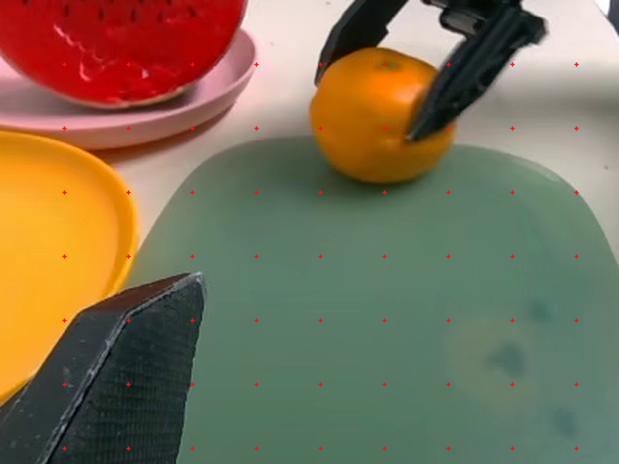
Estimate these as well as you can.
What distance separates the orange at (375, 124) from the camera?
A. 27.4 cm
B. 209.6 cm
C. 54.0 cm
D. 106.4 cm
A
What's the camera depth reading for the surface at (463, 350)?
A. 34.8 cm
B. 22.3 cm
B
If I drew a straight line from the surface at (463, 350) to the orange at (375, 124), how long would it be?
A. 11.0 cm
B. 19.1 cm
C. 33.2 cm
A
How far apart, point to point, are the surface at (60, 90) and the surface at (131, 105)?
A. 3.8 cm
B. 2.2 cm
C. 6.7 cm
A
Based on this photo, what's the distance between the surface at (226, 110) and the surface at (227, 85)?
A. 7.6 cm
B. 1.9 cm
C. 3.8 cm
B
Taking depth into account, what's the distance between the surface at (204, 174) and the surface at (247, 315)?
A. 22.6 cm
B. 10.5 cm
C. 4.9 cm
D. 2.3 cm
B
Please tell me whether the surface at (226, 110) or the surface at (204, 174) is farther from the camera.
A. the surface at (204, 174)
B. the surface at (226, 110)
B
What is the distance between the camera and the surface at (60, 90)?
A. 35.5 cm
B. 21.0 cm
A
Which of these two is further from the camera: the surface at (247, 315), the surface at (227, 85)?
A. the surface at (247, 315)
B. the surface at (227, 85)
B
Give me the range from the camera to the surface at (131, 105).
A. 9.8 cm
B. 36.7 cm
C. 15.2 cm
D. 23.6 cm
B
